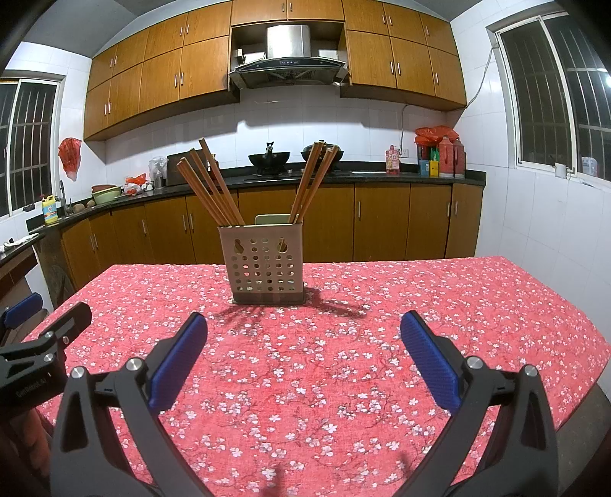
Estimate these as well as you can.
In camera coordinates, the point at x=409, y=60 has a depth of 131.7 cm.
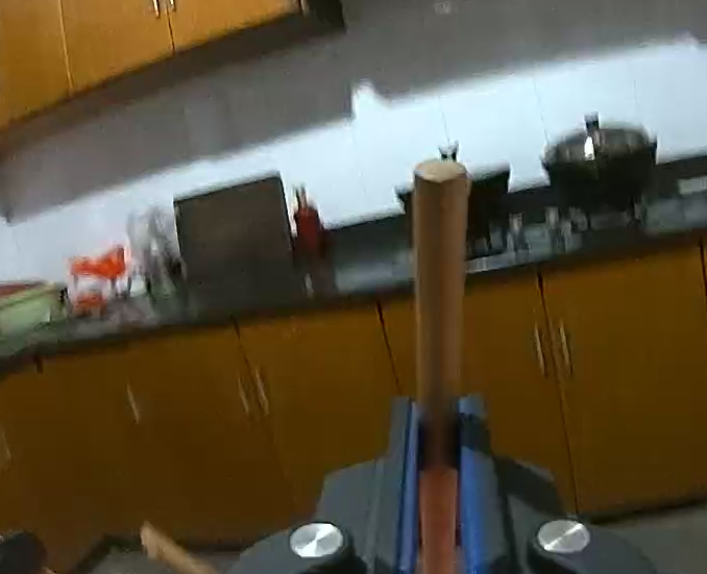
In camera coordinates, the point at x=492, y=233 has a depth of 159.5 cm.
